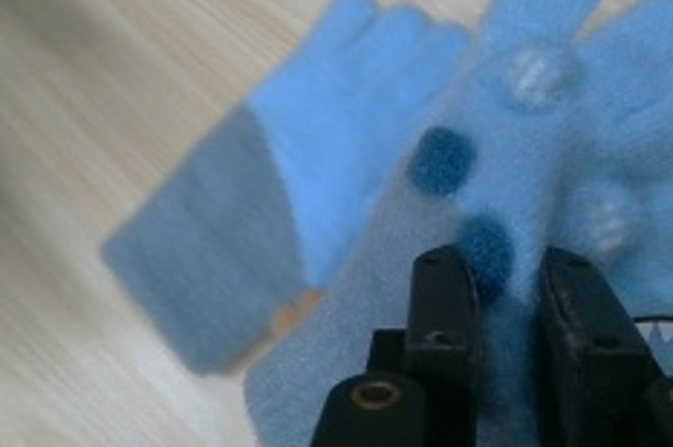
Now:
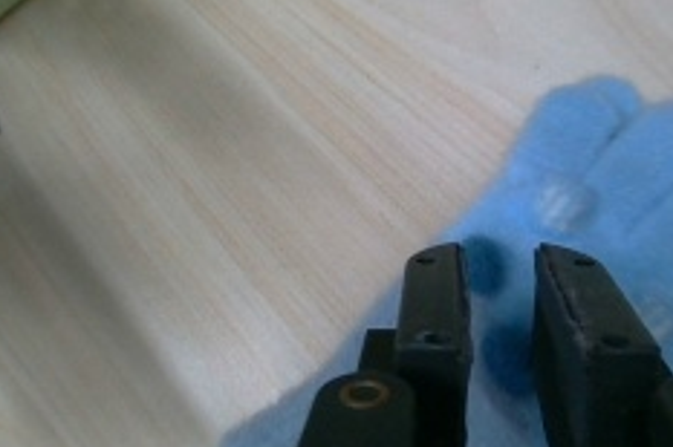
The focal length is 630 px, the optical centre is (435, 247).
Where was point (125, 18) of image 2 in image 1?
out of view
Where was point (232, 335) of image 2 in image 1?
[84, 185]
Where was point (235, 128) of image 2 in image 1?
[84, 36]
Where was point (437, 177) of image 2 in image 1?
[235, 66]
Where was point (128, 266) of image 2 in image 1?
[1, 141]
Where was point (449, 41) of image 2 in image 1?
out of view
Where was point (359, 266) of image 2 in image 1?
[179, 131]
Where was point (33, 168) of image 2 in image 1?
out of view
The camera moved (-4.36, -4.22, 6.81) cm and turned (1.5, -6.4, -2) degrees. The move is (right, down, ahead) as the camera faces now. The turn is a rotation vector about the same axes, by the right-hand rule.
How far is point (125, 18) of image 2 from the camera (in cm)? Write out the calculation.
Same point in image 1: out of view, so can't triangulate
Estimated depth ≈ 19.3 cm
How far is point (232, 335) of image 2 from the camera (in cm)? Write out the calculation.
Same point in image 1: (84, 185)
Lens distortion: small
Without the rotation = (84, 185) rotated by (-1.5, 6.4, 2) degrees = (174, 194)
Disparity in y = 194 − 335 = -141 px
Pixels from centre = 194 − 247 = -53 px
Depth = (focal length × move down − pixels from centre × move ahead) ÷ disparity = (630 × (-4.22) − (-53) × 6.81) ÷ (-141) = (-2658.6 − (-360.93)) ÷ (-141) = -2297.67 ÷ (-141) = 16.3 cm
